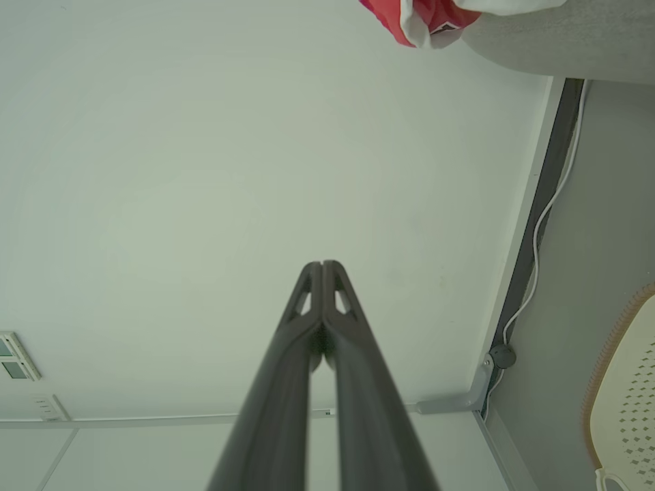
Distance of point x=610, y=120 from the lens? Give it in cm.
52.5 cm.

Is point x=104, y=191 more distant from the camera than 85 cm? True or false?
False

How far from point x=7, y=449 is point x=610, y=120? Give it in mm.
About 1506 mm.

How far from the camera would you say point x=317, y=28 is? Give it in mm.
Somewhere near 511 mm.

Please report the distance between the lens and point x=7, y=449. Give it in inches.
Point x=7, y=449 sits about 31.9 in away.

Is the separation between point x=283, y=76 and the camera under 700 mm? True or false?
True

